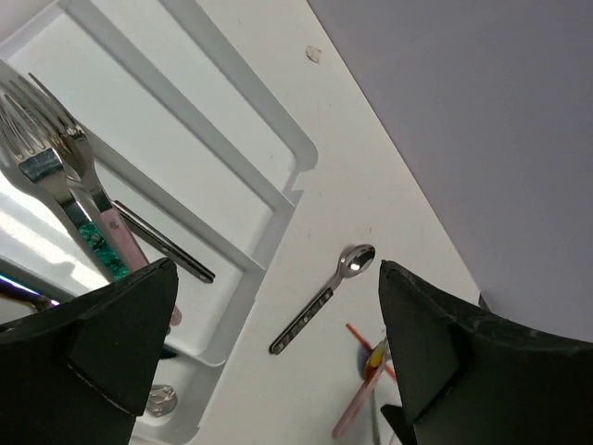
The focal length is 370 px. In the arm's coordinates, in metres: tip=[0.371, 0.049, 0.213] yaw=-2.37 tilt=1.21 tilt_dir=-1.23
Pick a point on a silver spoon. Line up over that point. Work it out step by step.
Silver spoon: pixel (355, 261)
Spot straight below the gripper: (102, 269)
Gap right in the image ≈ 0.319 m
Gap up in the image ≈ 0.014 m
Image right, in the arm's axes = (cos(yaw), sin(yaw)) = (cos(-2.37), sin(-2.37)) = (-0.717, -0.697)
Image up, in the arm's axes = (-sin(yaw), cos(yaw)) = (0.697, -0.717)
Move = gap right * image right + gap up * image up = 0.319 * (-0.717, -0.697) + 0.014 * (0.697, -0.717) = (-0.219, -0.232) m
Target = tip + move = (0.371, 0.049) + (-0.219, -0.232) = (0.152, -0.183) m
Distance to move = sqrt((-0.219)^2 + (-0.232)^2) = 0.319 m
Lined up before the move (within 0.02 m)? 0.319 >= 0.02, so no
